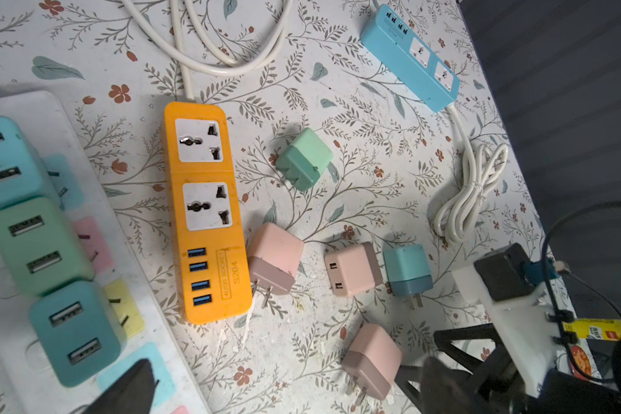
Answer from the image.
Question: Which direction, left or right, in the image should the long orange plastic power strip near (205, 213) be carried to place it onto the mint-green cube plug near (304, 159)?
1: left 2: right
Answer: 2

Question: If a photographer sorted just the blue plastic power strip near (408, 58) and the deeper teal seated plug near (74, 330) into near and far layers, would the deeper teal seated plug near (74, 330) go in the foreground or the background?
1: the background 2: the foreground
Answer: 2

Question: If the robot exchanged the positions of the mint-green cube plug near (304, 159) and the blue plastic power strip near (408, 58), would the blue plastic power strip near (408, 58) appear on the left or right of the mint-green cube plug near (304, 159)?
1: left 2: right
Answer: 1

Question: If a tool must reach the blue plastic power strip near (408, 58) from the side facing the long orange plastic power strip near (205, 213), is that left or right, from the camera's view?
1: right 2: left
Answer: 2

Question: If the items were numbered upward starting from the bottom of the picture, which of the blue plastic power strip near (408, 58) or the mint-green seated plug near (41, 245) gets the larger number?
1: the blue plastic power strip 2: the mint-green seated plug
Answer: 1

Question: If the two were slid sideways, each keeping its distance from the camera, until they overlapped in the picture, which of the long orange plastic power strip near (205, 213) or the light teal seated plug near (0, 159) would be on top?
1: the long orange plastic power strip 2: the light teal seated plug
Answer: 2

